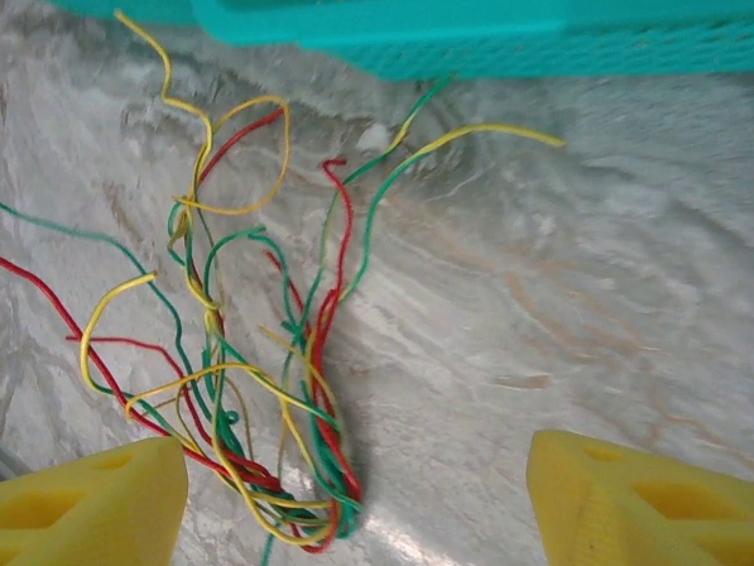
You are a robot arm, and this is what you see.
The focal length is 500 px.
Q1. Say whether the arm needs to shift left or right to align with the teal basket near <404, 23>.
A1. right

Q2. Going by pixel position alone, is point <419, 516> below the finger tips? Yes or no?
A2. Yes.

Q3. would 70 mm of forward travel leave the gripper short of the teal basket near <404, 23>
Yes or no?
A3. Yes.

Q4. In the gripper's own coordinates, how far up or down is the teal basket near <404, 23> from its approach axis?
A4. 77 mm up.

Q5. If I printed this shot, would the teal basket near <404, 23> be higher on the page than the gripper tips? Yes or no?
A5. Yes.

